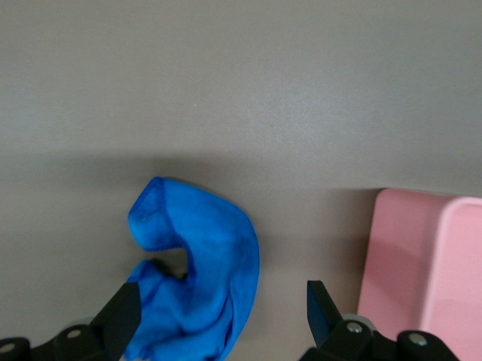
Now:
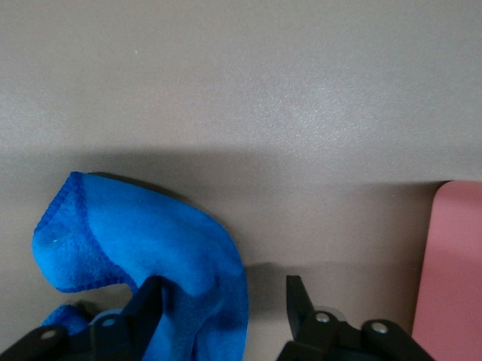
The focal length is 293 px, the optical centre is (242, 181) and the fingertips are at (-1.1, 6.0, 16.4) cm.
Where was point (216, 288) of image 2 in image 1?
[242, 248]
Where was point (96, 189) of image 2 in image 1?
[172, 188]
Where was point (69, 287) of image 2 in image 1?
[151, 248]
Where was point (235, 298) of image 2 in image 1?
[252, 257]
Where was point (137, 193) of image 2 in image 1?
[195, 192]
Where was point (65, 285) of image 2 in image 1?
[149, 246]
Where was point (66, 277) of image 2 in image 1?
[150, 241]
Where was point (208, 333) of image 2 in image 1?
[235, 277]
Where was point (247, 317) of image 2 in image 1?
[258, 269]
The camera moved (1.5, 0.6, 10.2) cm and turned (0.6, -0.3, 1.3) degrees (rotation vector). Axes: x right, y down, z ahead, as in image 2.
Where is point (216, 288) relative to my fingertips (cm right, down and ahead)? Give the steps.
Match in image 1: (242, 248)
Lens distortion: small
Without the rotation = (242, 248) rotated by (-0.6, 0.3, -1.3) degrees = (245, 251)
Shift in y = 251 - 288 = -37 px
Pixels from centre = 251 - 181 = 70 px
Depth = (focal length * move down - pixels from centre * move ahead) / shift = (293 * 0.6 - 70 * 10.2) / (-37) = (175.8 - 714) / (-37) = -538.2 / (-37) = 14.5 cm
Right of the camera = (x - centre x) * depth / focal length = (216 - 242) * 14.5 / 293 = -1.3 cm
Down from the camera = (y - centre y) * depth / focal length = (288 - 181) * 14.5 / 293 = 5.3 cm
From the fingertips = (right, down, depth) - fingertips = (-1.3, 5.3, 14.5) - (-1.1, 6.0, 16.4) = (-0.2, -0.7, -1.9) cm
Between the fingers? yes
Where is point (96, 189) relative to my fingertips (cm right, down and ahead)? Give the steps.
Match in image 1: (172, 188)
Lens distortion: small
Without the rotation = (172, 188) rotated by (-0.6, 0.3, -1.3) degrees = (174, 193)
Shift in x = 174 - 96 = 78 px
Pixels from centre = 174 - 242 = -68 px
Depth = (focal length * move right - pixels from centre * move ahead) / shift = (293 * 1.5 - (-68) * 10.2) / 78 = (439.5 - (-693.6)) / 78 = 1133.1 / 78 = 14.5 cm
Right of the camera = (x - centre x) * depth / focal length = (96 - 242) * 14.5 / 293 = -7.2 cm
Down from the camera = (y - centre y) * depth / focal length = (189 - 181) * 14.5 / 293 = 0.4 cm
From the fingertips = (right, down, depth) - fingertips = (-7.2, 0.4, 14.5) - (-1.1, 6.0, 16.4) = (-6.1, -5.6, -1.9) cm
Between the fingers? no
